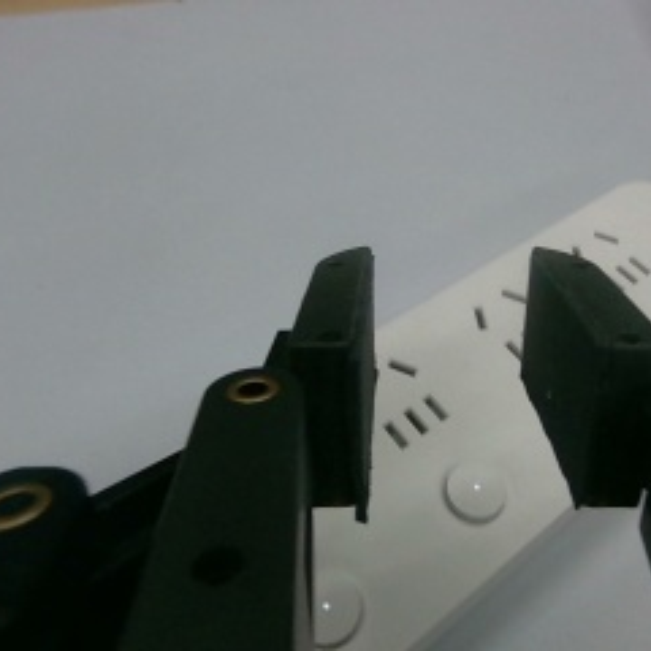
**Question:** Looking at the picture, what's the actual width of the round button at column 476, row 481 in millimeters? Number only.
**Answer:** 14

